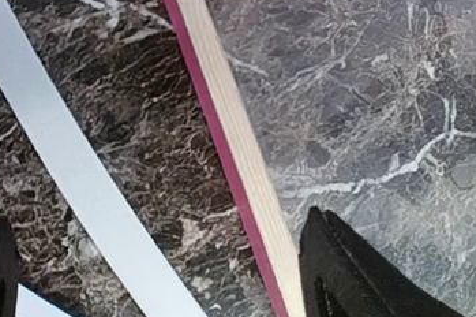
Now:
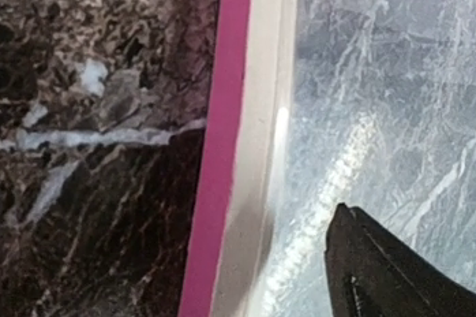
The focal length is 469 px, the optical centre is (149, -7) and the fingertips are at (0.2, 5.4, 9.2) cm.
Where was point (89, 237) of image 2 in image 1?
[143, 63]
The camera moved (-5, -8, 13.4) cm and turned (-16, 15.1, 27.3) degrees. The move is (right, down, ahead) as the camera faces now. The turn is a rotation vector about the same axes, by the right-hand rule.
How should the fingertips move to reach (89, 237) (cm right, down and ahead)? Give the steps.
Match in image 1: (143, 63)
Lens distortion: too large to triangulate
Depth by eye: about 10.9 cm
Right of the camera: about -1.5 cm
Down from the camera: about 6.3 cm
From the fingertips = (right, down, depth) - fingertips = (-1.5, 6.3, 10.9) - (0.2, 5.4, 9.2) = (-1.7, 0.9, 1.7) cm
Would closing now pinch that exact spot? maybe
